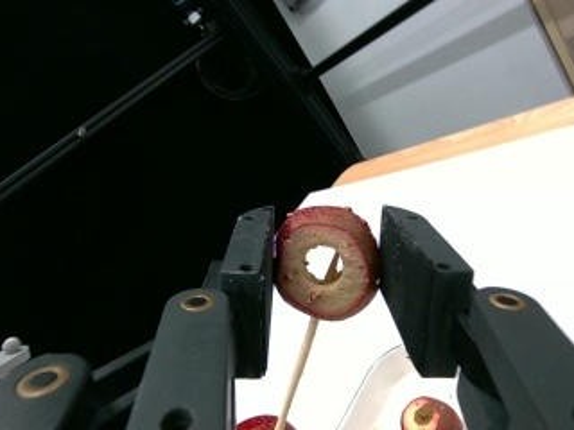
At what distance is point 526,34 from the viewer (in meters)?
1.263

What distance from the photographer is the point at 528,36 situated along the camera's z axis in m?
1.263

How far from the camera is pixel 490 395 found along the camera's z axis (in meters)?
0.063

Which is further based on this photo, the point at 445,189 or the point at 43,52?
the point at 43,52

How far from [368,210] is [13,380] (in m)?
0.434

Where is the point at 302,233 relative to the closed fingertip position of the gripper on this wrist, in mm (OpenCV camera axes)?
(-7, -2, -26)

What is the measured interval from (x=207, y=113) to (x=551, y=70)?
1195 millimetres

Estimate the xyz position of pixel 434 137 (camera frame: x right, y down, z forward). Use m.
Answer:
(0.644, -0.339, 1.681)

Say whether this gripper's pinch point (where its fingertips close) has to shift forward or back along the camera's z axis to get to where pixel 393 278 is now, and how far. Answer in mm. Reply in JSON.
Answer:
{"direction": "back", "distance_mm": 24}

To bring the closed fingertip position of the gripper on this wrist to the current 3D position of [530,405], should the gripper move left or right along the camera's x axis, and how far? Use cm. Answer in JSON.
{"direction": "right", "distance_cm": 1.9}

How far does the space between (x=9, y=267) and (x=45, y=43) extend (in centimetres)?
66.4

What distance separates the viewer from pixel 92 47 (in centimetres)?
123.0

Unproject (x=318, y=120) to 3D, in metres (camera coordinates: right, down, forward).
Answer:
(0.122, -0.365, 1.508)

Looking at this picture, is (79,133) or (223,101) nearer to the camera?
(79,133)

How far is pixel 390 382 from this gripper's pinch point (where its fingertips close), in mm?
174

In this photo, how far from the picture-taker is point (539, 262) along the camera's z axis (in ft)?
0.805

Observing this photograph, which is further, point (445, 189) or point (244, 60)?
point (244, 60)

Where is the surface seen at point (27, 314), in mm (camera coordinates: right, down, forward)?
(-739, 284, 1117)

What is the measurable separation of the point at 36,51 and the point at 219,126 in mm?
599

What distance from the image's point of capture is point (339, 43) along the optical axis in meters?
1.659

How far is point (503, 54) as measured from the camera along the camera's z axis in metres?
1.337

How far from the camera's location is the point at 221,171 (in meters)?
1.463

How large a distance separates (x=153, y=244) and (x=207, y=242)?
0.190 metres

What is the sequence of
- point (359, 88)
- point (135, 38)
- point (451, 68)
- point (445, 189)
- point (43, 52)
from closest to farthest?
1. point (445, 189)
2. point (43, 52)
3. point (135, 38)
4. point (451, 68)
5. point (359, 88)

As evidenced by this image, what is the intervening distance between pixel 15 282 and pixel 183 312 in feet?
4.238

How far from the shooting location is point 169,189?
4.443ft

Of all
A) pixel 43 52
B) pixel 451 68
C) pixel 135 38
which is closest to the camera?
pixel 43 52
